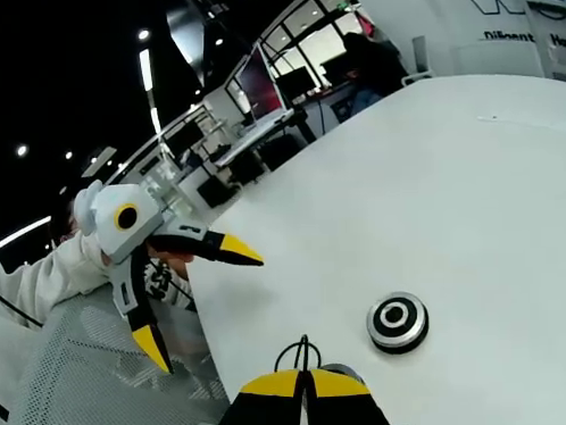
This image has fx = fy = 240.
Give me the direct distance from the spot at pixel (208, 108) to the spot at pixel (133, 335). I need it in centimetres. 542.8 centimetres
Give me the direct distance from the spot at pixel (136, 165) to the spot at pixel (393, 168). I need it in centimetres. 534.5 centimetres
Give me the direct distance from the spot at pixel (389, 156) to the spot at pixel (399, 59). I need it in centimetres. 204.9 centimetres
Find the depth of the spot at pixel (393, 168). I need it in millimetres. 332 millimetres
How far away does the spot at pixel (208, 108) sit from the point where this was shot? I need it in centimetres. 478.4 centimetres
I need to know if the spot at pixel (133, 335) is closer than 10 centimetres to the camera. no
